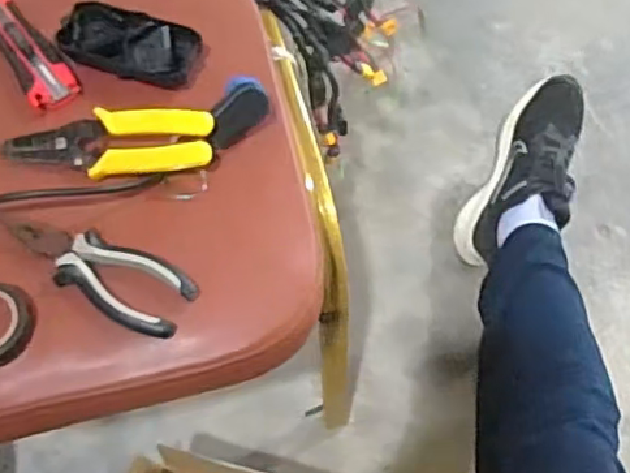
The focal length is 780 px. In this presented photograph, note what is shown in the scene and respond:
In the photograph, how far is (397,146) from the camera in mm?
1112

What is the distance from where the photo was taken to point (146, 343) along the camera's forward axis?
0.531 meters

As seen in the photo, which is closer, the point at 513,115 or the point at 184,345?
the point at 184,345

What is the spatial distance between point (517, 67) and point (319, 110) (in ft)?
1.572

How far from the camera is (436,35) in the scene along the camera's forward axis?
121.1 centimetres

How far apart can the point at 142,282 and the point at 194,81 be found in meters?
0.172

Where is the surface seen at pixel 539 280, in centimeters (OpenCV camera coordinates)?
(24.0, 4.7, 83.0)

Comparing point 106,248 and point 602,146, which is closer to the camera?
point 106,248

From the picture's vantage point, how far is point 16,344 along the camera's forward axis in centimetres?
51.7

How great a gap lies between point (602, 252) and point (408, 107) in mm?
335

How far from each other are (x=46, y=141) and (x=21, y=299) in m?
0.131

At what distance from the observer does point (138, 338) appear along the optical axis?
20.86 inches

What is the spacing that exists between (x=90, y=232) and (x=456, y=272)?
608 millimetres

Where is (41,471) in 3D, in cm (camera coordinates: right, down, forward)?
(-32.4, 27.7, 92.3)

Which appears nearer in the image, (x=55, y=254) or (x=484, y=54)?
(x=55, y=254)

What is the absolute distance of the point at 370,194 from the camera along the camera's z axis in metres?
1.090

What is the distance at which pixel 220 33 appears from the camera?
630 millimetres

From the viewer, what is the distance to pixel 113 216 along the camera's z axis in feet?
1.826

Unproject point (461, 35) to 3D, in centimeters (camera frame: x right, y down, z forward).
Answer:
(22.8, -31.2, 120.8)

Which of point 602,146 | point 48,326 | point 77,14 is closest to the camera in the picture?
point 48,326

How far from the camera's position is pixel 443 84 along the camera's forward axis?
1.152 m

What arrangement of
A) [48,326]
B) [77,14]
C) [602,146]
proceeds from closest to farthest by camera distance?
[48,326] < [77,14] < [602,146]

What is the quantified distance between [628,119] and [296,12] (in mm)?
589
